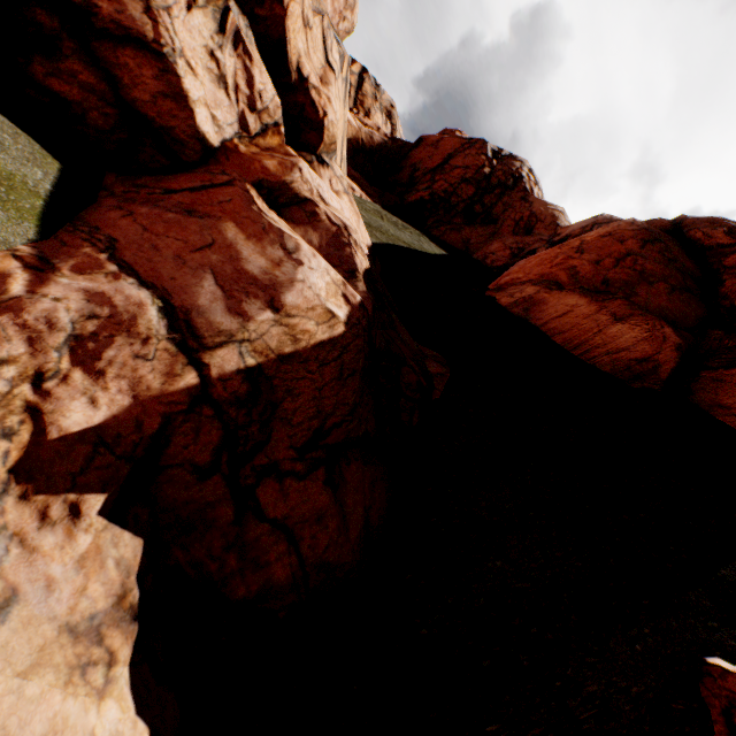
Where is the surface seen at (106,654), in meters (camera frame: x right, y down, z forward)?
(-2.59, 2.84, 3.64)

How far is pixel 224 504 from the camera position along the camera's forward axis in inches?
212

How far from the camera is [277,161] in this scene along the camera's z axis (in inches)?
359

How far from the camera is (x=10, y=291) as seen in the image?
4789mm

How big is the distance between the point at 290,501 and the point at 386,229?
18.0 m

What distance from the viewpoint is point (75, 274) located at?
5.36 m

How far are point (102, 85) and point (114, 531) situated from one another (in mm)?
8745

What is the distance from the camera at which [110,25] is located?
7.18m

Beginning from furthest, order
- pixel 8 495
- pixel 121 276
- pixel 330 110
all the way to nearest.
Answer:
pixel 330 110 > pixel 121 276 > pixel 8 495

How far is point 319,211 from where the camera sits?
353 inches

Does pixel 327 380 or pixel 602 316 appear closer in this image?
pixel 327 380

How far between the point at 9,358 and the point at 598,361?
618 inches

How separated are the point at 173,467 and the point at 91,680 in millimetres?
2275

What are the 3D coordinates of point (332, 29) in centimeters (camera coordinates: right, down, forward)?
(-138, -1329, 1444)

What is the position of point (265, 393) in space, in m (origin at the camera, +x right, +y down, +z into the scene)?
(-1.71, 0.43, 6.10)

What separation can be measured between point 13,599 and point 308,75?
14.0m

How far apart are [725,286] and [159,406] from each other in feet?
59.7

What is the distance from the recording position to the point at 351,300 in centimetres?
773

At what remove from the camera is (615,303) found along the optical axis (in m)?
13.5

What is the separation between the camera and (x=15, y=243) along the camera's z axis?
5.66 meters

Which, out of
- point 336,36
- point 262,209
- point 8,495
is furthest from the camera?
point 336,36

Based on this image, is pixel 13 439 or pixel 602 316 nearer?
pixel 13 439

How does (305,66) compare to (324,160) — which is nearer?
(305,66)
